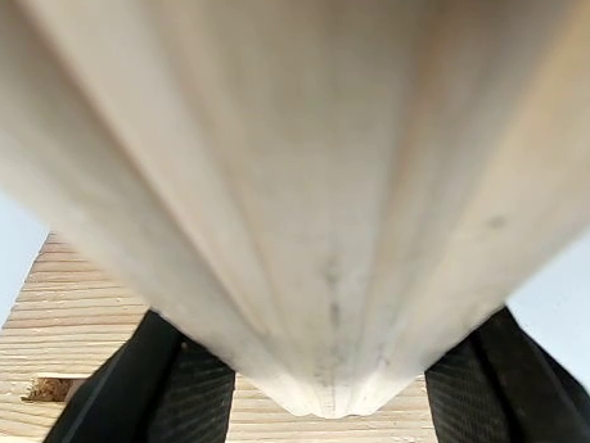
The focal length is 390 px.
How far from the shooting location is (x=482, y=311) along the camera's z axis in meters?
0.06

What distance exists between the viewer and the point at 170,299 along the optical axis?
0.06 m

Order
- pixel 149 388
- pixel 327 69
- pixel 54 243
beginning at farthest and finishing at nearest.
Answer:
pixel 54 243 > pixel 149 388 > pixel 327 69

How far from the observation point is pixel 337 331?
0.06 m

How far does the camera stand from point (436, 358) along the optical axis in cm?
7.2

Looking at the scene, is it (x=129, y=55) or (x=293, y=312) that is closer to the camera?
(x=129, y=55)

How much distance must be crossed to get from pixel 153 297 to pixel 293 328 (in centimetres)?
2.2

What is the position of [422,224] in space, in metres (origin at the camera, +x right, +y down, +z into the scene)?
(0.016, 0.000, 0.047)

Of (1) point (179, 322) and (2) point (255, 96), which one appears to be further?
(1) point (179, 322)

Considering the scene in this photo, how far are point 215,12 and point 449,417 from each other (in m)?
0.07

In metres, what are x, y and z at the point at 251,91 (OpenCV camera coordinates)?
(-0.004, -0.012, 0.038)

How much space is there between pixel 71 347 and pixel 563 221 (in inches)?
9.63

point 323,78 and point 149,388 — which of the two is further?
point 149,388

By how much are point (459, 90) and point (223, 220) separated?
0.03 meters

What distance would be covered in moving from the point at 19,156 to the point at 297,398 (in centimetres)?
7.2

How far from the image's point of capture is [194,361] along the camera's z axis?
0.07 meters

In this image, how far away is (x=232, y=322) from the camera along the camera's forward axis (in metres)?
0.06

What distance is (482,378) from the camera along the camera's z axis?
0.06m

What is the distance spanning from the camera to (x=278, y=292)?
0.06m

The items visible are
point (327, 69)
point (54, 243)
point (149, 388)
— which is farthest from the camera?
point (54, 243)

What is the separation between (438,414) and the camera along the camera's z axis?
7.4cm

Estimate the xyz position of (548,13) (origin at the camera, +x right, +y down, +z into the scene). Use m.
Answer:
(0.021, -0.017, 0.032)
